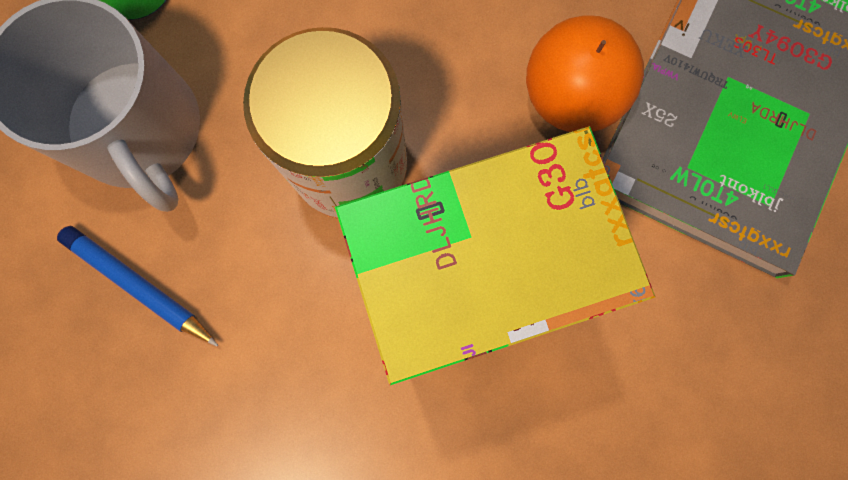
The mug @ (x=87, y=87) has a depth from the camera of 39.1 cm.
The actual distance between the marker @ (x=132, y=283) and the mug @ (x=87, y=87) is close to 13.6 cm.
The segment joining the box @ (x=492, y=254) and the can @ (x=328, y=116) has a length of 11.1 cm.
The image puts the can @ (x=328, y=116) at a depth of 27.6 cm.
From the viewpoint of this photo, the spot at (x=121, y=180) is 36.7 cm away.
The z-distance from the camera to the marker @ (x=132, y=283) is 36.2 cm.
The range from the camera to the spot at (x=535, y=126) is 39.0 cm.
Of the two, the box @ (x=492, y=254) and the spot at (x=693, y=0), the farther is the spot at (x=693, y=0).
